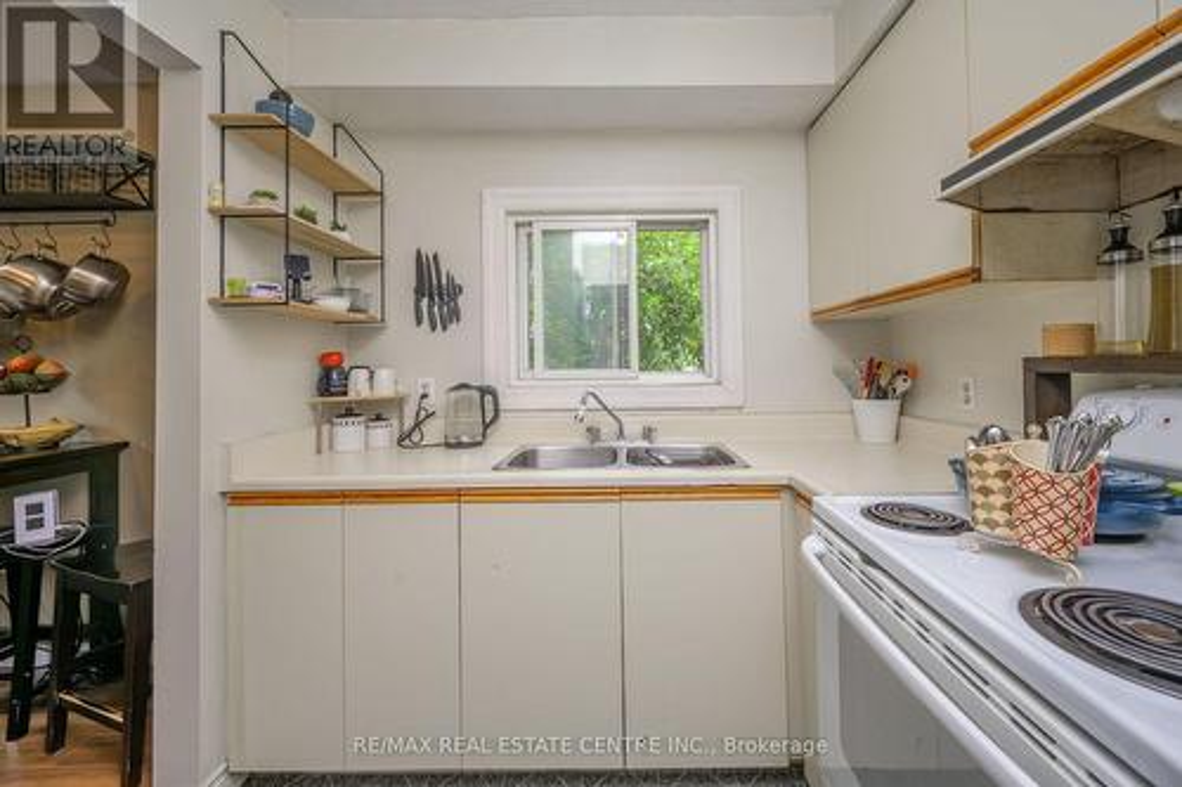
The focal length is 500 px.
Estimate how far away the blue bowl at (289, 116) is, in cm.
144.9
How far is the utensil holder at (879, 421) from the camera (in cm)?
182.3
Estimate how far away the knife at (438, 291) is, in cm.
199.9
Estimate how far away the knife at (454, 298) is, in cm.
201.0
